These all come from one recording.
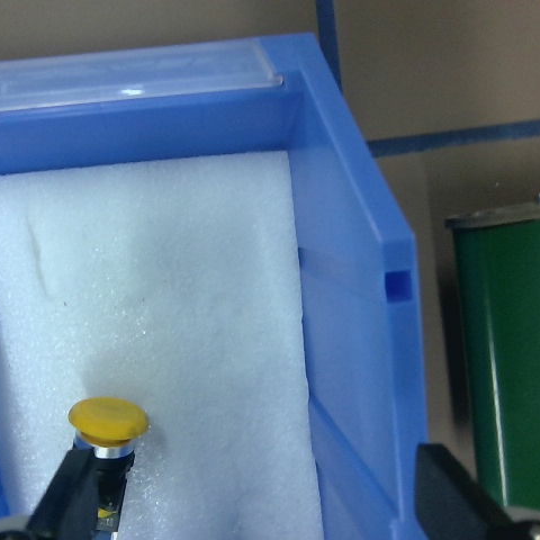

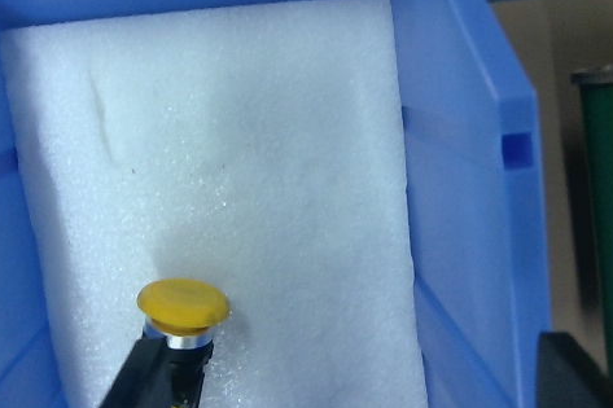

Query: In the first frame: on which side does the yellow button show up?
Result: Left.
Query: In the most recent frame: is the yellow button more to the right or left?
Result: Left.
